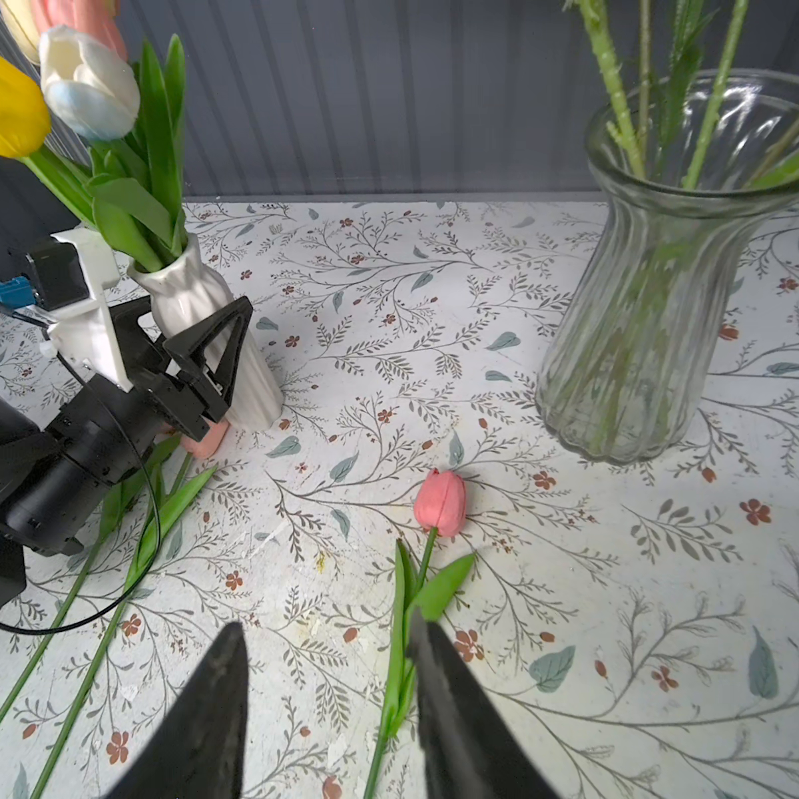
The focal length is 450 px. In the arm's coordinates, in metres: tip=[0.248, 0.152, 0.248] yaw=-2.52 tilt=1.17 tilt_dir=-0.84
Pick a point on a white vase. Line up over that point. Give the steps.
White vase: at (189, 289)
Where the gripper would land: (430, 740)
Gap right in the image ≈ -0.129 m
Gap up in the image ≈ 0.235 m
Image right, in the arm's axes = (cos(yaw), sin(yaw)) = (cos(-2.52), sin(-2.52)) = (-0.813, -0.582)
Image up, in the arm's axes = (-sin(yaw), cos(yaw)) = (0.582, -0.813)
Move = gap right × image right + gap up × image up = -0.129 × (-0.813, -0.582) + 0.235 × (0.582, -0.813) = (0.242, -0.116) m
Goal = tip + move = (0.248, 0.152) + (0.242, -0.116) = (0.490, 0.036) m
Length of the move = √(0.242² + (-0.116)²) = 0.268 m
Lined up before the move (within 0.02 m)? 0.268 ≥ 0.02, so no
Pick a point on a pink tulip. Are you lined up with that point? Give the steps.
Pink tulip: at (442, 495)
Where the gripper would land: (430, 740)
Gap right in the image ≈ 0.027 m
Gap up in the image ≈ 0.129 m
Image right, in the arm's axes = (cos(yaw), sin(yaw)) = (cos(-2.52), sin(-2.52)) = (-0.813, -0.582)
Image up, in the arm's axes = (-sin(yaw), cos(yaw)) = (0.582, -0.813)
Move = gap right × image right + gap up × image up = 0.027 × (-0.813, -0.582) + 0.129 × (0.582, -0.813) = (0.053, -0.121) m
Goal = tip + move = (0.248, 0.152) + (0.053, -0.121) = (0.301, 0.031) m
Length of the move = √(0.053² + (-0.121)²) = 0.132 m
Lined up (within 0.02 m)? 0.132 ≥ 0.02, so no
